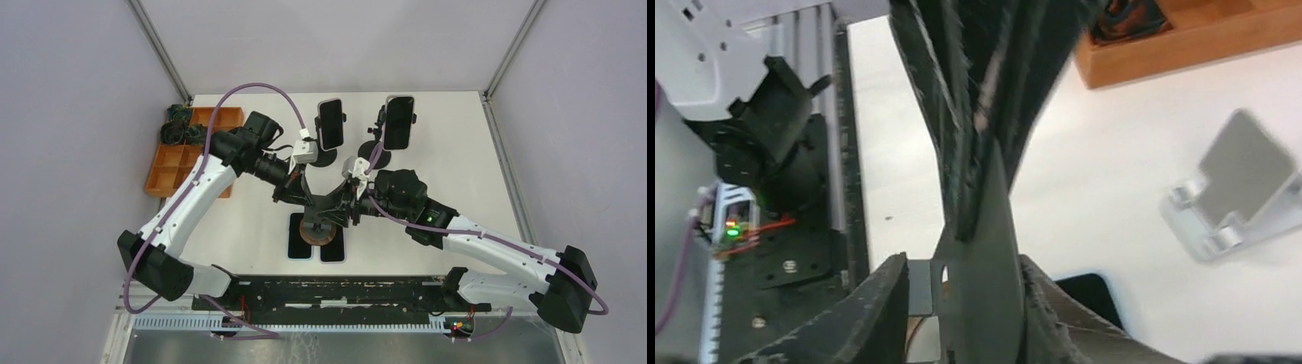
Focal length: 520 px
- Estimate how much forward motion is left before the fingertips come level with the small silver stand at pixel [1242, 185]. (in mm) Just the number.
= 164
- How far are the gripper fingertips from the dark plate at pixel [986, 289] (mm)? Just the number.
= 12
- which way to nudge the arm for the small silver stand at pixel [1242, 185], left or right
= right
